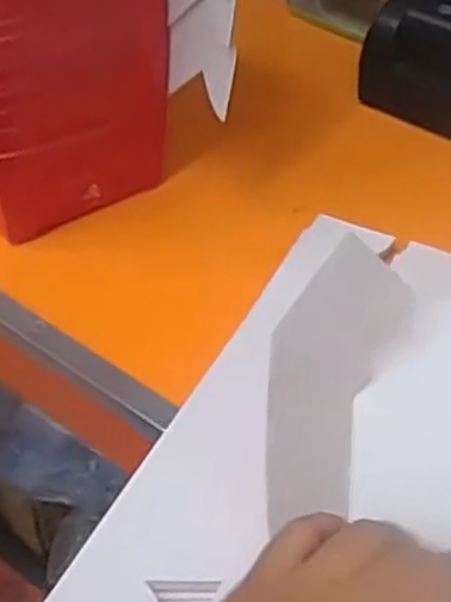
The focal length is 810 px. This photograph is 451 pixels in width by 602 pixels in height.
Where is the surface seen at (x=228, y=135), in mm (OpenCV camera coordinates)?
(3, -119, 591)

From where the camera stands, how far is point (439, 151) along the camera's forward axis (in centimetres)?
57.6

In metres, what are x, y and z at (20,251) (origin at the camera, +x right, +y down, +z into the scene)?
(-0.122, -0.029, 0.497)

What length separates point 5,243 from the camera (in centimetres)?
49.7

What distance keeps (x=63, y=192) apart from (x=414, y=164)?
0.242 metres

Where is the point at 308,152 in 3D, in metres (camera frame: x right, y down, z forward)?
(0.060, -0.106, 0.577)

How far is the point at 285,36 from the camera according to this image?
720mm

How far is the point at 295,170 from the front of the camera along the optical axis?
1.848 ft

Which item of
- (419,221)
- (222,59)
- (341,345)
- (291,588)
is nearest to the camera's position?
(291,588)

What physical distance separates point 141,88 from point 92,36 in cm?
4.8

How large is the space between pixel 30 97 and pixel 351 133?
24.9 cm

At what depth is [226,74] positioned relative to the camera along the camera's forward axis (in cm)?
45.5

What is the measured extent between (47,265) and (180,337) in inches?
3.58

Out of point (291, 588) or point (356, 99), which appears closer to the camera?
point (291, 588)

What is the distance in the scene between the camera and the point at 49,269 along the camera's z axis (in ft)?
1.623

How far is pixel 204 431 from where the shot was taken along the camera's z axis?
0.390m

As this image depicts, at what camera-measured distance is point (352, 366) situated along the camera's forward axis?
398mm

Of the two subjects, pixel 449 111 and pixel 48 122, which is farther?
pixel 449 111

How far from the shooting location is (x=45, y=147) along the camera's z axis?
47.0 centimetres

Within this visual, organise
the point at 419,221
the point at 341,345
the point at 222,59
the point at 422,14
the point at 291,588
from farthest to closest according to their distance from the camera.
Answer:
the point at 422,14
the point at 419,221
the point at 222,59
the point at 341,345
the point at 291,588

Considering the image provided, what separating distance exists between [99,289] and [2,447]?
0.563 meters

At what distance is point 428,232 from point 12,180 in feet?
0.834

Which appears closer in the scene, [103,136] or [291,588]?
[291,588]
